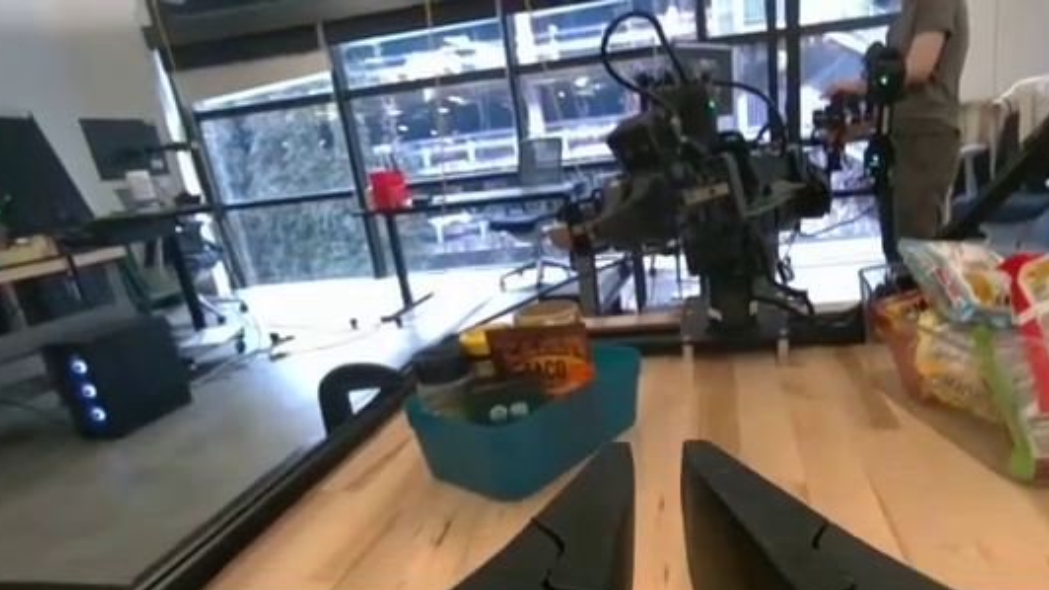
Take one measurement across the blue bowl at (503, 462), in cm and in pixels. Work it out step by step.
True size ≈ 19.0 cm
Edge pixels: (426, 459), (636, 400)
Size in pixels = √((636 - 426)² + (459 - 400)²) = 218 px
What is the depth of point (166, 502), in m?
2.438
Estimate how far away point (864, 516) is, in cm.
41.8
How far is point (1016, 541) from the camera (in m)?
0.375
